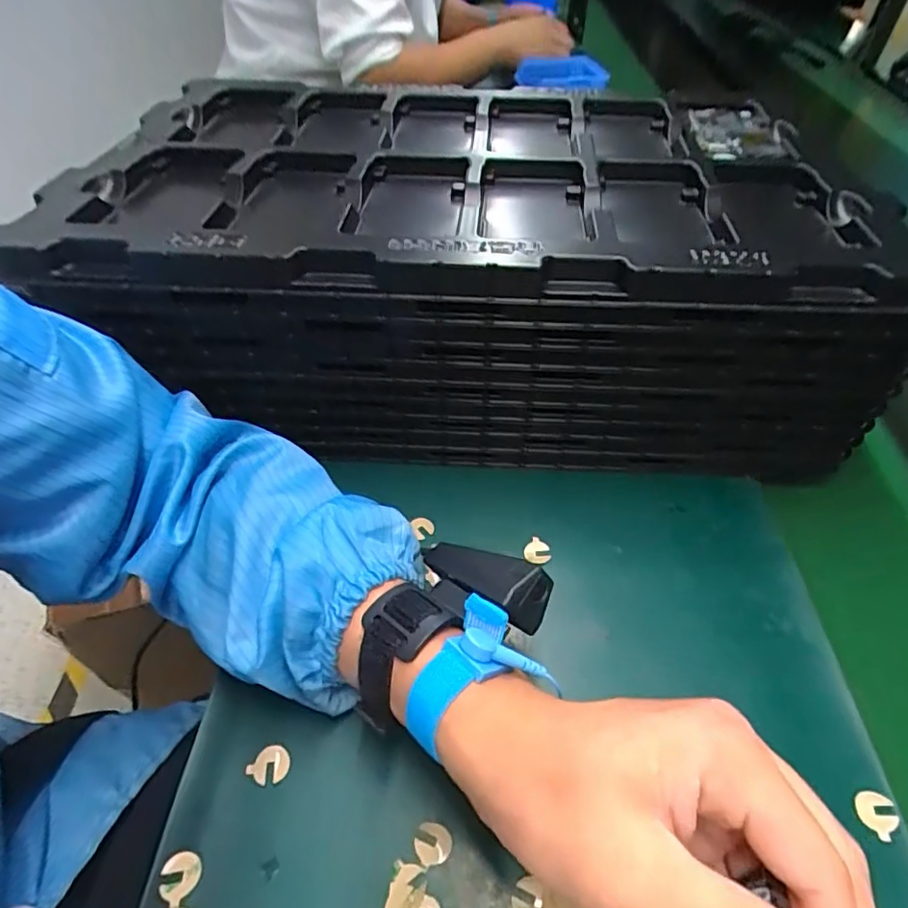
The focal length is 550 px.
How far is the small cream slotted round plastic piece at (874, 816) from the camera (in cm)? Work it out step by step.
Edge pixels: (857, 792), (896, 830)
True span ≈ 2.7 cm
Span in pixels = √((896 − 857)² + (830 − 792)²) = 54 px
Distance = focal length × true span ÷ span in pixels = 550 × 2.7 ÷ 54 = 27.5 cm
